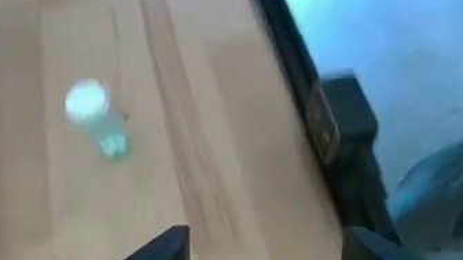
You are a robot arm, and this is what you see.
If you guide a person sharing the camera's view toward the small bottle located at 91,114 by clock directions, with 12 straight ahead, is it closer to 9 o'clock or 3 o'clock?
Answer: 9 o'clock
If this image were split down the middle into two tiles, which tile would hold the small bottle located at 91,114, right or left?
Answer: left
